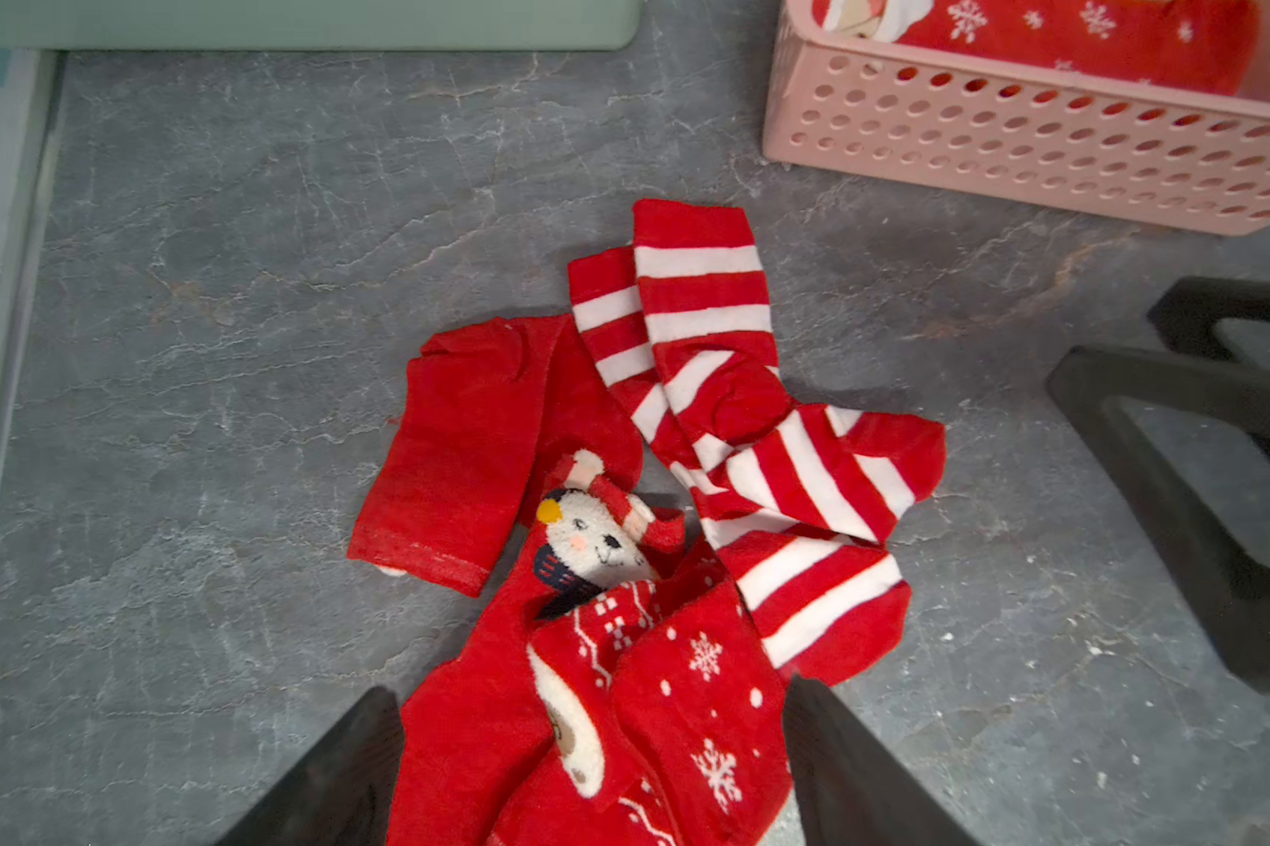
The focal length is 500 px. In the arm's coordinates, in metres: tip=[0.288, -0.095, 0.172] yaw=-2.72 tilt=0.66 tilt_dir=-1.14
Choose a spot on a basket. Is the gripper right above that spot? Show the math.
Basket: at (1173, 157)
Going straight down, the gripper lands at: (591, 624)
Error right in the image: about 0.267 m
Error up in the image: about 0.190 m
Image right, in the arm's axes = (cos(yaw), sin(yaw)) = (cos(-2.72), sin(-2.72)) = (-0.912, -0.409)
Image up, in the arm's axes = (-sin(yaw), cos(yaw)) = (0.409, -0.912)
Move = error right * image right + error up * image up = 0.267 * (-0.912, -0.409) + 0.190 * (0.409, -0.912) = (-0.166, -0.282) m
Target = tip + move = (0.288, -0.095) + (-0.166, -0.282) = (0.122, -0.377) m
Distance to move = sqrt((-0.166)^2 + (-0.282)^2) = 0.327 m
Lined up (within 0.02 m)? 0.327 >= 0.02, so no
